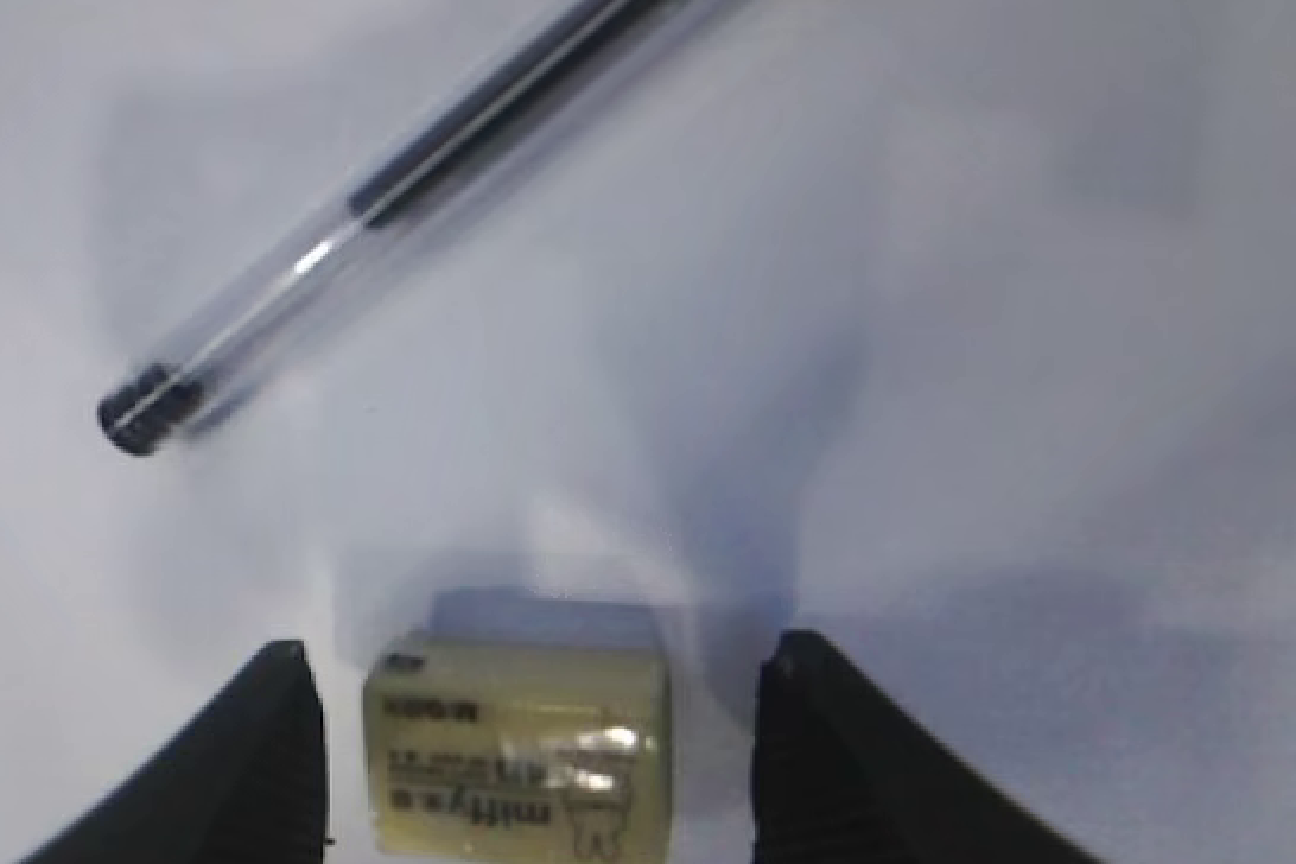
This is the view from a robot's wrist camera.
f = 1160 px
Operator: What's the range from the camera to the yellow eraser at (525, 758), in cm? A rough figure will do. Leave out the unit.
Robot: 12
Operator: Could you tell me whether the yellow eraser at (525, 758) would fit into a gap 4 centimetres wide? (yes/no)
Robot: yes
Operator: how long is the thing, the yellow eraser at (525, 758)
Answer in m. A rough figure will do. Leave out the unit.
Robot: 0.03
